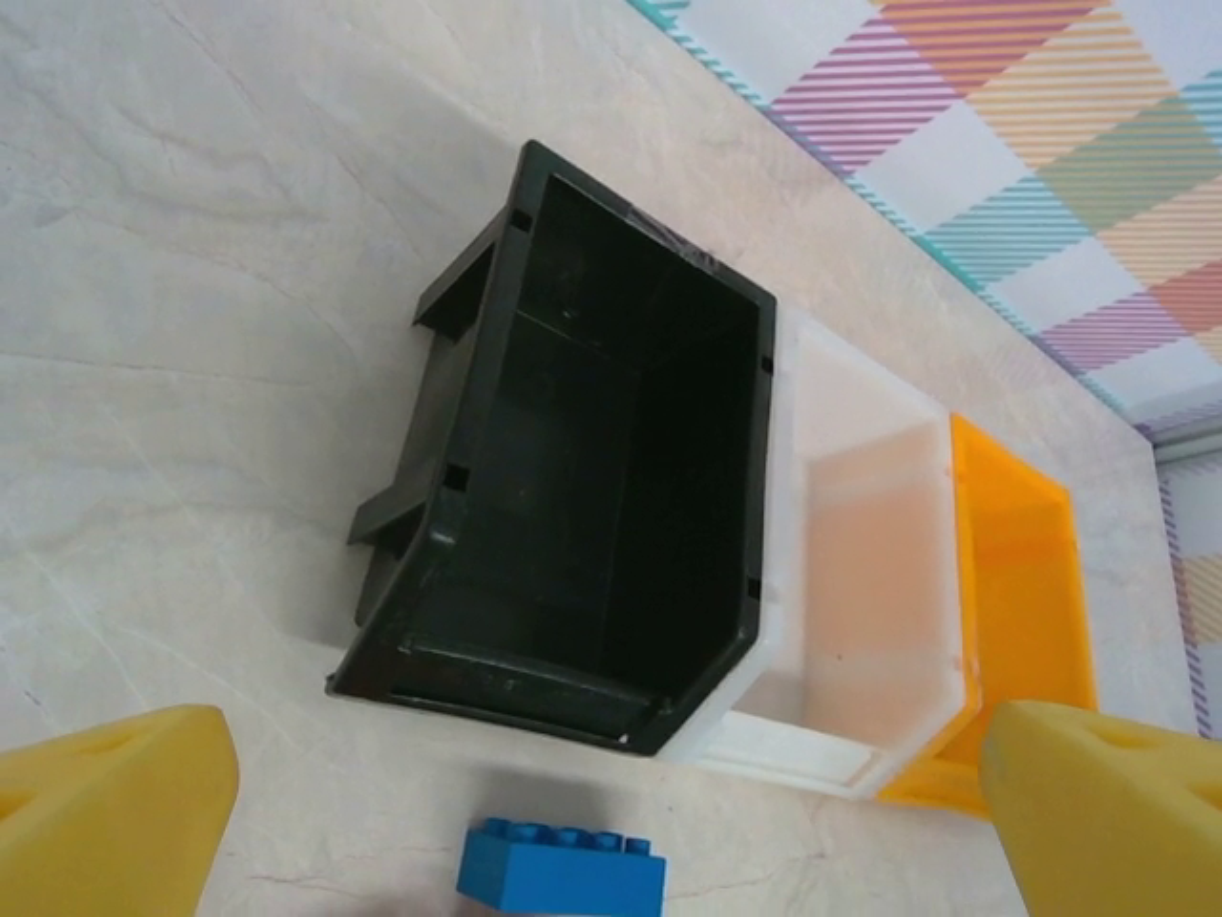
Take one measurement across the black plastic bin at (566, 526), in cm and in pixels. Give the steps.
Physical size ≈ 18.5 cm
Edge pixels: (525, 729), (628, 204)
Apparent size = sqrt((628 - 525)^2 + (729 - 204)^2) = 535 px
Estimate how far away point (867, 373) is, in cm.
33.6
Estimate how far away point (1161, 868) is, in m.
0.07
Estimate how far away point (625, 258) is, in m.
0.28
